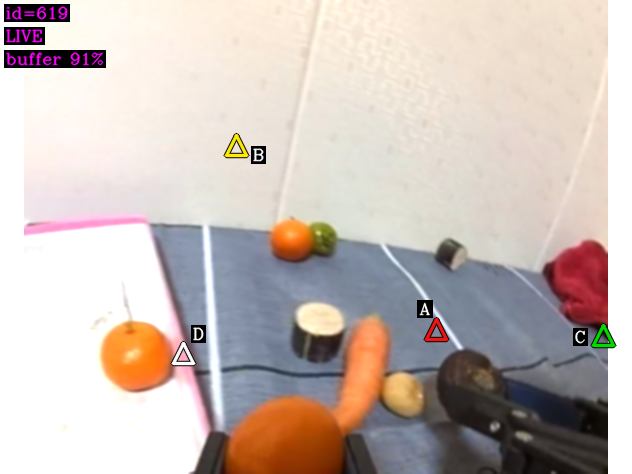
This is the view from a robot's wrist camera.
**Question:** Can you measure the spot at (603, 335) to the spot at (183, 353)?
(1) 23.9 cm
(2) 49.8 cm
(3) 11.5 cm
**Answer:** 2

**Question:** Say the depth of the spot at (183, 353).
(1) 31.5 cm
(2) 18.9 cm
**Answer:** 2

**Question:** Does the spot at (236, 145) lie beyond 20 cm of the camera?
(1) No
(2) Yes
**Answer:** 2

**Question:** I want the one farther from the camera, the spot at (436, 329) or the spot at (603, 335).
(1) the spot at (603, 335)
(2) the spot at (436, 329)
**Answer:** 1

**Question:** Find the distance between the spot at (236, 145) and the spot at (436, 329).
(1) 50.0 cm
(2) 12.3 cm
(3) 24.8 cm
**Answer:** 3

